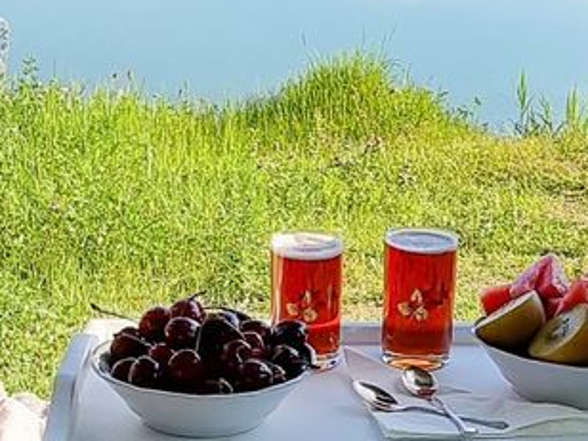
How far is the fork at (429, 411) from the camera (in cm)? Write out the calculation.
Edge pixels: (355, 395), (508, 428)
Actual size ≈ 14.5 cm
Size in pixels = √((508 − 355)² + (428 − 395)²) = 157 px
Focal length ≈ 1530 px
Depth = focal length × actual size ÷ size in pixels = 1530 × 14.5 ÷ 157 = 141.3 cm
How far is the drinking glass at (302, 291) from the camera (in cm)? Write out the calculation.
Edge pixels: (314, 234), (314, 362)
Actual size ≈ 13.0 cm
Size in pixels = 362 − 234 = 128 px
Depth = focal length × actual size ÷ size in pixels = 1530 × 13.0 ÷ 128 = 155.4 cm
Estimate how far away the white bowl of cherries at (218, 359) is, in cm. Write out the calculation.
Edge pixels: (112, 336), (297, 381)
Actual size ≈ 16.6 cm
Size in pixels = √((297 − 112)² + (381 − 336)²) = 190 px
Depth = focal length × actual size ÷ size in pixels = 1530 × 16.6 ÷ 190 = 133.7 cm
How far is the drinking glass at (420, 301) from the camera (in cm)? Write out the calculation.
Edge pixels: (421, 230), (416, 370)
Actual size ≈ 14.2 cm
Size in pixels = √((421 − 416)² + (370 − 230)²) = 140 px
Depth = focal length × actual size ÷ size in pixels = 1530 × 14.2 ÷ 140 = 155.2 cm
